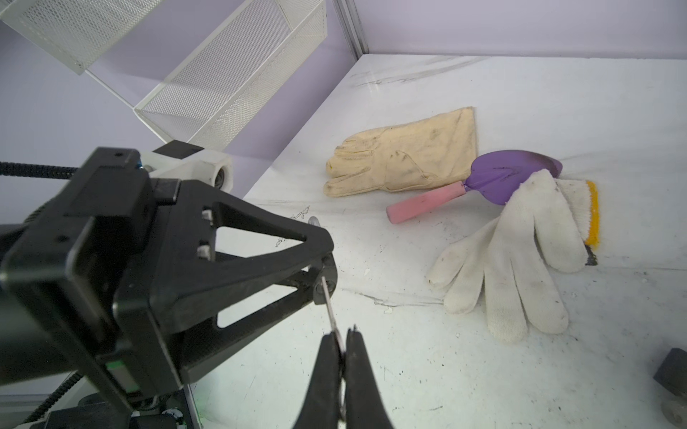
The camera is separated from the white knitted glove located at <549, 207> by 250 millimeters.
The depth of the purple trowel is 293 millimeters.
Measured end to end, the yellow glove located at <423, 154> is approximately 235 millimeters.
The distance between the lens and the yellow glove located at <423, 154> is 382 millimeters.
